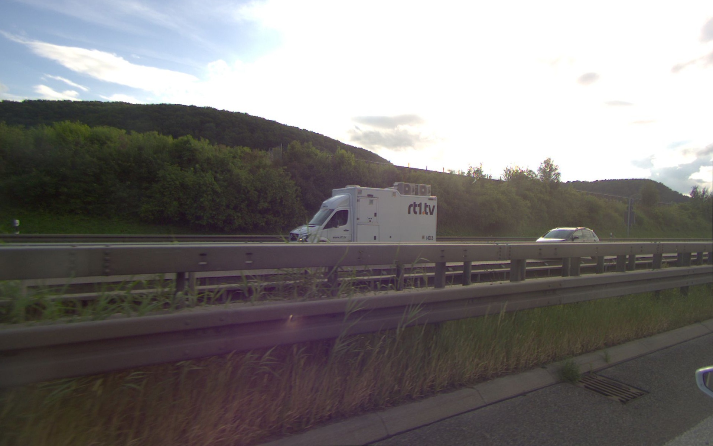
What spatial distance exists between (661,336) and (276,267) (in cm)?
529

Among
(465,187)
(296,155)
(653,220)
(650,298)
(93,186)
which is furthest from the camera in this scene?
(653,220)

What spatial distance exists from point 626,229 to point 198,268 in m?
65.2

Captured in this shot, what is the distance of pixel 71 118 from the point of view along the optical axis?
21.0 meters

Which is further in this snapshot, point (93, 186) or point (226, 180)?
point (226, 180)

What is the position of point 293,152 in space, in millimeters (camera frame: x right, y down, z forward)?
(-5423, -5783, 30147)

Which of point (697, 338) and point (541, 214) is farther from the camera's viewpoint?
point (541, 214)

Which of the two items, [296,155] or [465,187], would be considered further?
[465,187]

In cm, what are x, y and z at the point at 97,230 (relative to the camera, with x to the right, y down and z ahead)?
(-1372, 26, 1918)

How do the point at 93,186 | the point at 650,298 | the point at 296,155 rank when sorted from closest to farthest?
the point at 650,298
the point at 93,186
the point at 296,155

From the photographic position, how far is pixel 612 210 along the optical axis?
54.5 metres

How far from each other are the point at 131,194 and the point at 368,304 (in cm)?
2214

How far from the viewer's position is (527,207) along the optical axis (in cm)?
3877

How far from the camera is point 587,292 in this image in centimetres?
491

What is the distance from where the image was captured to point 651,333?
196 inches

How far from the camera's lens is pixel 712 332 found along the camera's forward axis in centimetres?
543

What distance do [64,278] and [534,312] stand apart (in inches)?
192

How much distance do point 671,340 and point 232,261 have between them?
5724 mm

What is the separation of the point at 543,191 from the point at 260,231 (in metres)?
36.8

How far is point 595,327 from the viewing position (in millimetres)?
4493

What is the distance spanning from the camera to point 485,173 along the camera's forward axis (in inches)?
1803

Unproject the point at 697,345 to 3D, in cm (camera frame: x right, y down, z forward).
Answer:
(447, 152, 483)

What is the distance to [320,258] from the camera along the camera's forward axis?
315cm
